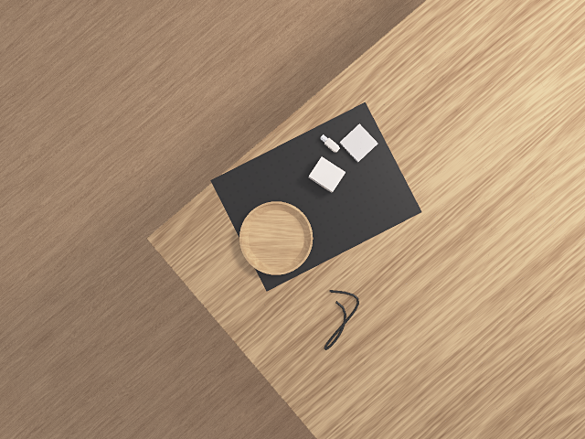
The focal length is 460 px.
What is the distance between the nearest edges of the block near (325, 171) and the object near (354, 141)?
4.2 centimeters
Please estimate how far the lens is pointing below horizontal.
89°
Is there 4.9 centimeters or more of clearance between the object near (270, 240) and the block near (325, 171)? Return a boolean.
true
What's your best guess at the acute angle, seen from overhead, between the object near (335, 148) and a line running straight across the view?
40°
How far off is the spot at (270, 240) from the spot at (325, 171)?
20.8 centimeters
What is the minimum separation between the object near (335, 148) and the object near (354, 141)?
0.8 centimeters
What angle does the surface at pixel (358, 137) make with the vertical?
90°
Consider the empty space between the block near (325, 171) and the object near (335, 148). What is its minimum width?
2.9 centimeters
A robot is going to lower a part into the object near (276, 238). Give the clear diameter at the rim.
16.0 centimeters
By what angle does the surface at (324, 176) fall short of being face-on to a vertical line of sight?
0°
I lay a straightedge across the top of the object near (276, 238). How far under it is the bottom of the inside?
1.5 centimeters
